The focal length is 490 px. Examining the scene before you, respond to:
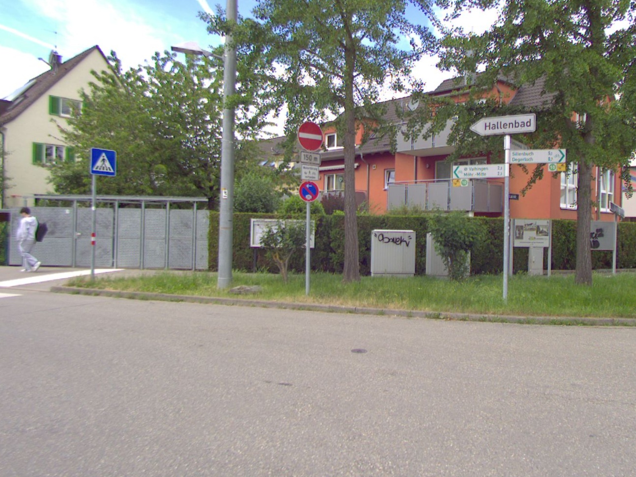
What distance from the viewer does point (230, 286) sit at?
1107 cm

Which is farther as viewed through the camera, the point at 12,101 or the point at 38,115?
the point at 12,101

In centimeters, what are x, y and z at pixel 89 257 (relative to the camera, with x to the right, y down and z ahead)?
(-712, 56, 1618)

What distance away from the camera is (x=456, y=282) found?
9.66m

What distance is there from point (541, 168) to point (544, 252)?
5871 millimetres

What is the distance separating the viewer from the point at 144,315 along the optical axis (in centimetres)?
862

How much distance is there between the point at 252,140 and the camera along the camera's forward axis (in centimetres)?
2052

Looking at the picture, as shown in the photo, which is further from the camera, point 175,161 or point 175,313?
point 175,161

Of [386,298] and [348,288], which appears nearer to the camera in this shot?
[386,298]

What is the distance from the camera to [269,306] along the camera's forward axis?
30.9 feet

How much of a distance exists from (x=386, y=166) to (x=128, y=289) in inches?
759

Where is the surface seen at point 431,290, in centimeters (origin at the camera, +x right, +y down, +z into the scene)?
(226, 100, 942)

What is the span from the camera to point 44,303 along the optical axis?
9901 millimetres

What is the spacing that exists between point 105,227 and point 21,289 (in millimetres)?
4014

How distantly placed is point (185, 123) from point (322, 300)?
1462 centimetres

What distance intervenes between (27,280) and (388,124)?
10108mm

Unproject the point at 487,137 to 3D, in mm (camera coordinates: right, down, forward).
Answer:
(4054, -2330, 11188)

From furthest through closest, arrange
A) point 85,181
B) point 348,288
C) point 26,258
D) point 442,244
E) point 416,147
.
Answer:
point 416,147
point 85,181
point 26,258
point 442,244
point 348,288

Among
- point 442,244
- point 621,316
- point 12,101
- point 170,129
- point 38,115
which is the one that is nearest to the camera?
point 621,316

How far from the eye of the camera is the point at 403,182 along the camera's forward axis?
76.1 ft

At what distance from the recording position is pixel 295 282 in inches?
424

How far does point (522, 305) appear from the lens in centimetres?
828

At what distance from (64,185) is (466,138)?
17145 mm
